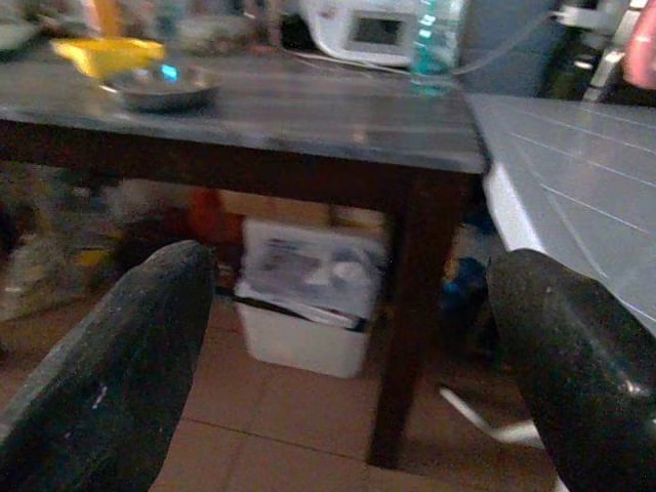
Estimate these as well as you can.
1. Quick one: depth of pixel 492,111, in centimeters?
60.8 centimeters.
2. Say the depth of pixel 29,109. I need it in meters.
0.515 meters.
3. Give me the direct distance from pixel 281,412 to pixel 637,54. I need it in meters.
0.936 meters.
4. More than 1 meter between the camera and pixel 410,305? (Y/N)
N.
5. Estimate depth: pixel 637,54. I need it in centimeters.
58.7 centimeters.
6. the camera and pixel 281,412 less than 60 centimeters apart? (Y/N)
N.
